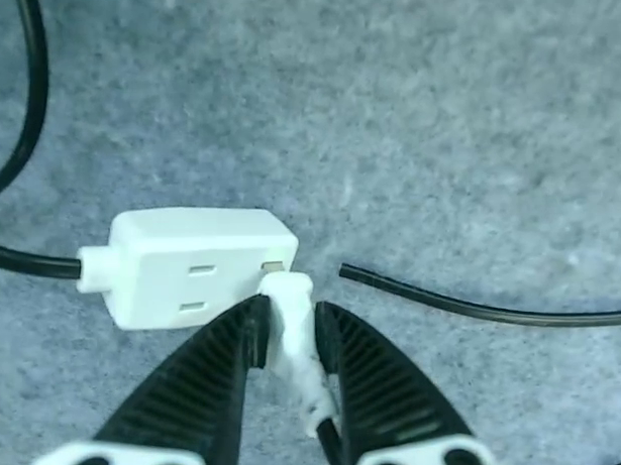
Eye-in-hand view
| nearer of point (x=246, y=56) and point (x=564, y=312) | point (x=246, y=56) |
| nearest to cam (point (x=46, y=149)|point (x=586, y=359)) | point (x=46, y=149) |
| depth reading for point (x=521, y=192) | 3.6 inches |
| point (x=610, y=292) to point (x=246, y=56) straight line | 3.8 inches |
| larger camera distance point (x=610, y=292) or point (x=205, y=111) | point (x=610, y=292) |
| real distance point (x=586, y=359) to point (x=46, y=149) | 5.3 inches |
